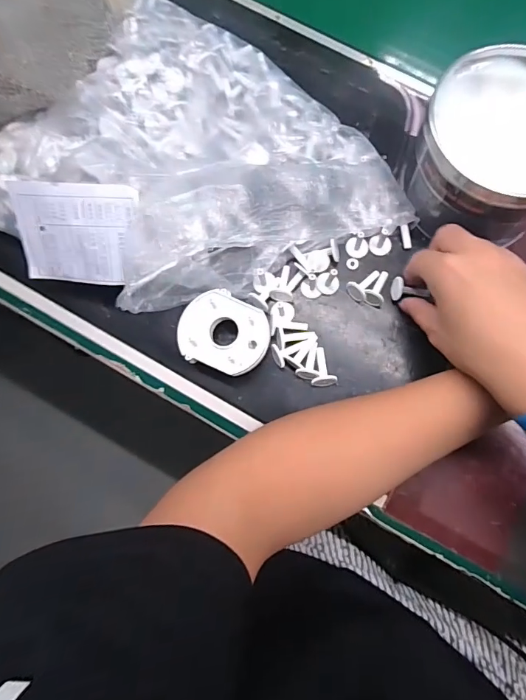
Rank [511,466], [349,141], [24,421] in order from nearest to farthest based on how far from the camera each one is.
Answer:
1. [511,466]
2. [349,141]
3. [24,421]

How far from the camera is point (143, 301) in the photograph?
34.2 cm

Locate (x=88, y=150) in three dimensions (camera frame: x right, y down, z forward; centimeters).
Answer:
(-14.0, -16.7, 36.0)

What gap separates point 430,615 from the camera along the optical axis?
468 millimetres

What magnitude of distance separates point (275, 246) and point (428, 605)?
443mm

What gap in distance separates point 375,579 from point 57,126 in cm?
55.0

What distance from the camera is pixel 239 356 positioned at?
347mm

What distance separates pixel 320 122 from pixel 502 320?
0.829ft

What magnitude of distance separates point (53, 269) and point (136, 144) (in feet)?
0.409

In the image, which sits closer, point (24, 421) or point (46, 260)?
point (46, 260)

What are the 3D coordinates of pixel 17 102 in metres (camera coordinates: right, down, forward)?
(-0.203, -0.212, 0.375)

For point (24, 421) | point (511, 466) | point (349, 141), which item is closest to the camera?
point (511, 466)

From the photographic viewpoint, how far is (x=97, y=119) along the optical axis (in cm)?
36.8

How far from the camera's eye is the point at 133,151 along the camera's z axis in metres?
0.362

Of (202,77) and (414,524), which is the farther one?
(202,77)

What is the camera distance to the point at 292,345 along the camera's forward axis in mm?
355

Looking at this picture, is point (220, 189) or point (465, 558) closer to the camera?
point (465, 558)

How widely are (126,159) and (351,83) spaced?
23.0 cm

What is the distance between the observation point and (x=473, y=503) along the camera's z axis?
332mm

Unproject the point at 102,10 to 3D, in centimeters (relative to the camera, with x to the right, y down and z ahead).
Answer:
(-13.9, -30.3, 37.6)

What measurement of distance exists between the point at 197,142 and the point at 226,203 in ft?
0.193

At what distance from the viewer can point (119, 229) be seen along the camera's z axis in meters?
0.354

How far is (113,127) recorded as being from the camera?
1.198ft
